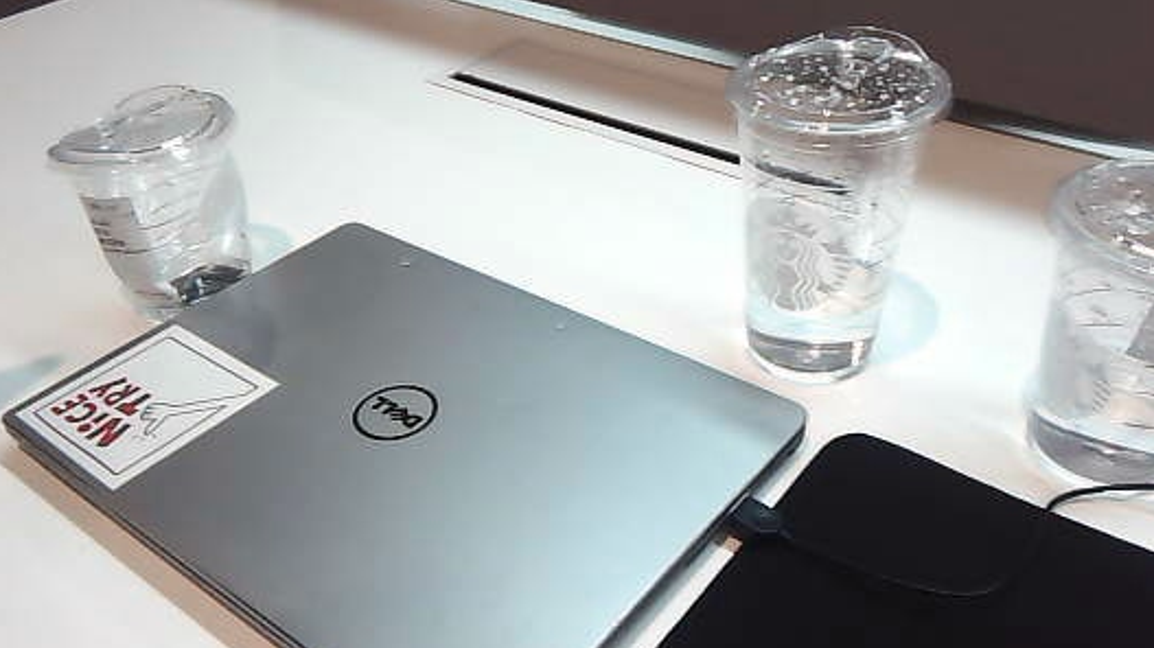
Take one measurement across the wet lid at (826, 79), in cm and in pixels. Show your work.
True size: about 9.3 cm
Opposite edges: (730, 79), (949, 79)
Size in the image = 949 - 730 = 219 px
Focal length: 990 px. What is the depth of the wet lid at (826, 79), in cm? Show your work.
Depth = focal length * true size / size in the image = 990 * 9.3 / 219 = 42.0 cm
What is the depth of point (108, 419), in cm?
48.1
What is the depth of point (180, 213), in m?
0.535
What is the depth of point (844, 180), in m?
0.426
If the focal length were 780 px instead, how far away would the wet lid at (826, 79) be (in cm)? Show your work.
Depth = focal length * true size / size in the image = 780 * 9.3 / 219 = 33.1 cm
